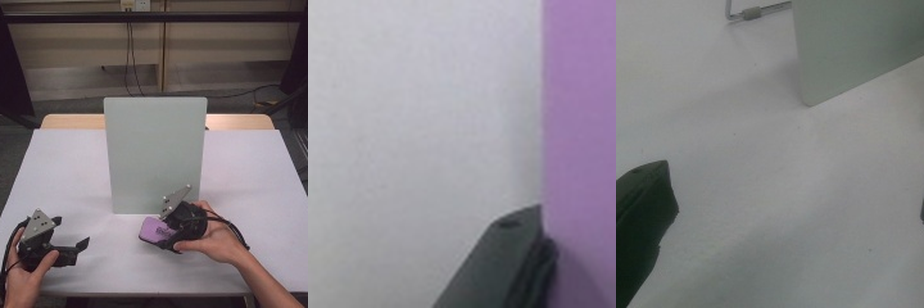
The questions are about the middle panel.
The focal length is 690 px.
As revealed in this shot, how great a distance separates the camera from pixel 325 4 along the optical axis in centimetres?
17.9

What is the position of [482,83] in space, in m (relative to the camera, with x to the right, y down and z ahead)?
(0.005, -0.016, 0.159)

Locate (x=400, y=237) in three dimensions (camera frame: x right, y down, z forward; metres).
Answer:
(-0.012, 0.017, 0.150)

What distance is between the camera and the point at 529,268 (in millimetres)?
80

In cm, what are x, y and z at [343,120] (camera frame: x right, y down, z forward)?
(-2.4, -0.7, 16.5)

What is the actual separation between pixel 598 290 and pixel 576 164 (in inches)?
0.60

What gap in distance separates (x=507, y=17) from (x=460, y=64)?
0.051 ft

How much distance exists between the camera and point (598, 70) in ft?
0.270

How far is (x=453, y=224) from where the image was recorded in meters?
0.148

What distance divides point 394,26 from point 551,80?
91mm

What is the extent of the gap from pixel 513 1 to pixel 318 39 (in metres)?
0.045

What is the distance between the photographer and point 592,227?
0.080m

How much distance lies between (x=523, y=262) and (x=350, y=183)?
0.275ft

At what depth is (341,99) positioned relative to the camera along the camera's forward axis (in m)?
0.167

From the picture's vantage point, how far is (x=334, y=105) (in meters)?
0.167

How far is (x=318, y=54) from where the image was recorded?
174 mm

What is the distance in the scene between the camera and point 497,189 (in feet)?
0.484
